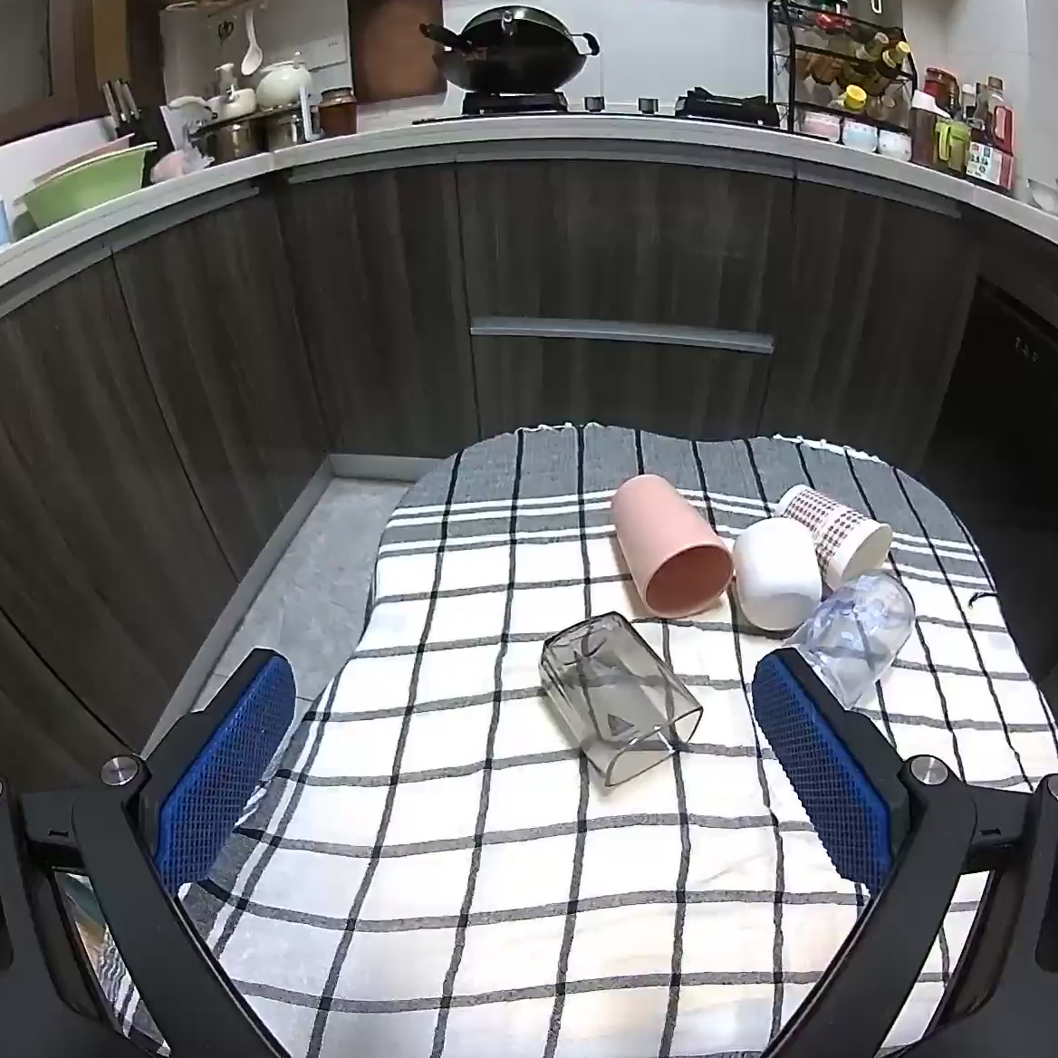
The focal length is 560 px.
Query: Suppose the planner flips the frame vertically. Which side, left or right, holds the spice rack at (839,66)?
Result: Right
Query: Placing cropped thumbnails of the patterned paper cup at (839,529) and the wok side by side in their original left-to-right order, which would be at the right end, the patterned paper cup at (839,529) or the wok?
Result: The patterned paper cup
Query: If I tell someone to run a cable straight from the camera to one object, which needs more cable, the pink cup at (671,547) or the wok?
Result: The wok
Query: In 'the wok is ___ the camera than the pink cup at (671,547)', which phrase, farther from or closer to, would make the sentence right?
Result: Farther from
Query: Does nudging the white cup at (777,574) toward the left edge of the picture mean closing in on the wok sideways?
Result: Yes
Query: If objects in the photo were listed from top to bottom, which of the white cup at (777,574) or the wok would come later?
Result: The white cup
